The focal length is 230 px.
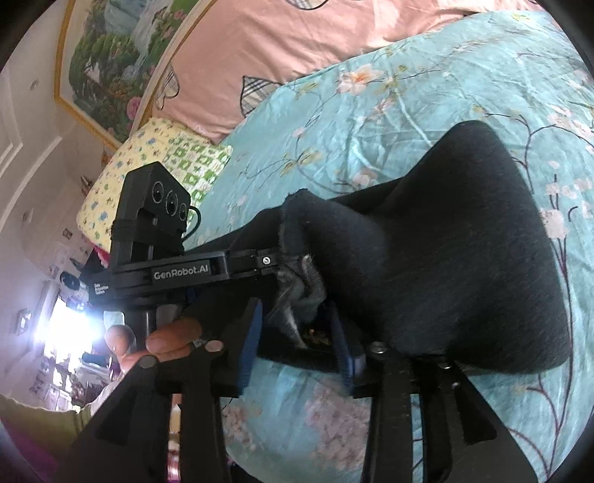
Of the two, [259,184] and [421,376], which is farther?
[259,184]

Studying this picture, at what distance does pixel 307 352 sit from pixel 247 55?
25.16 inches

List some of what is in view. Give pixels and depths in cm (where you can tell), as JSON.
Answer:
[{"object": "pink quilt", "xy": [297, 48], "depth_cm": 39.5}, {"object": "pants", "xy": [453, 260]}, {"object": "yellow patterned pillow", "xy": [127, 159], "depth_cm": 60.6}]

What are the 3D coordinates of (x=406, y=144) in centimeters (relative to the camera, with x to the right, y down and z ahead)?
(11.1, -9.8, 19.1)

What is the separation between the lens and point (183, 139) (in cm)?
64.6

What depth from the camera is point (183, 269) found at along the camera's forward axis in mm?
109

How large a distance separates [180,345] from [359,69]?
1.727ft

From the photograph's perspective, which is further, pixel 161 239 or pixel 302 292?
pixel 161 239

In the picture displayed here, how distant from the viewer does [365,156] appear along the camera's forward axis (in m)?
0.235

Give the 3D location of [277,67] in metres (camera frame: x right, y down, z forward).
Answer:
(-0.042, -0.447, 0.450)

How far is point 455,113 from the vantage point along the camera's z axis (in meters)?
0.153

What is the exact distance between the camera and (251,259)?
0.442ft

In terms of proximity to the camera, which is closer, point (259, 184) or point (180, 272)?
point (180, 272)

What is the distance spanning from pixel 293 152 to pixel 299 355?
33.0 centimetres

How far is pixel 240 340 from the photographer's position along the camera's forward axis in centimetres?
8.2

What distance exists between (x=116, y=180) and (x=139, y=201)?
0.702m

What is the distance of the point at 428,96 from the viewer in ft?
0.637

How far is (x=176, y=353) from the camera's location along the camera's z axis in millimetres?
122
